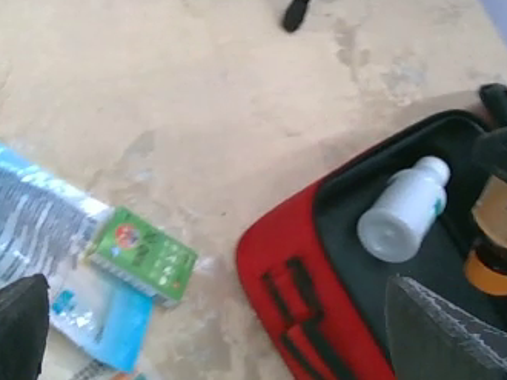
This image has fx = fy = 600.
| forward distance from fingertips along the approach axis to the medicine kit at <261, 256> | 135 mm |
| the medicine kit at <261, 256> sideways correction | right by 18 mm |
